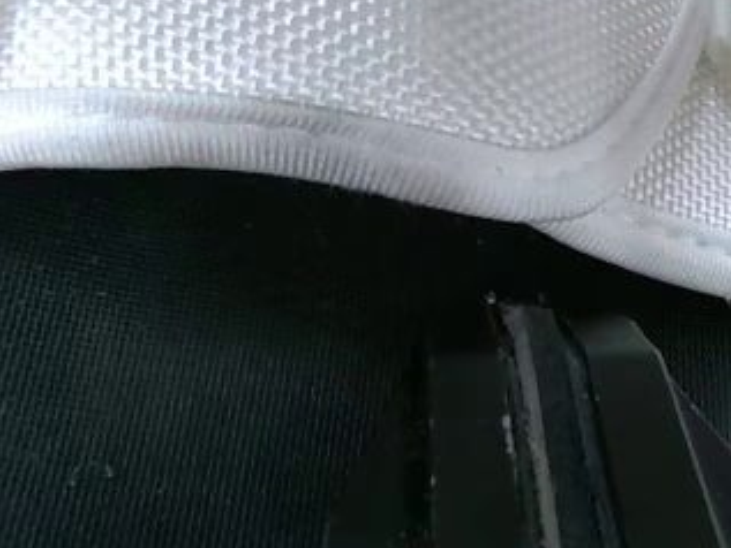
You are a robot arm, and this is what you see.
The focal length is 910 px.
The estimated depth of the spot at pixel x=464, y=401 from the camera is 67 mm.
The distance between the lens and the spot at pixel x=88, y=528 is 86 mm.
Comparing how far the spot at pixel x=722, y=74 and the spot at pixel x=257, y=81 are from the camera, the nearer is the spot at pixel x=257, y=81.
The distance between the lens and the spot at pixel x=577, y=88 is 84 mm.
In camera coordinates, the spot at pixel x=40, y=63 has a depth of 81 mm.
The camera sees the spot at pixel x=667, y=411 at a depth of 66 mm.
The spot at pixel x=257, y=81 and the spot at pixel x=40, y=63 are 20 mm apart.
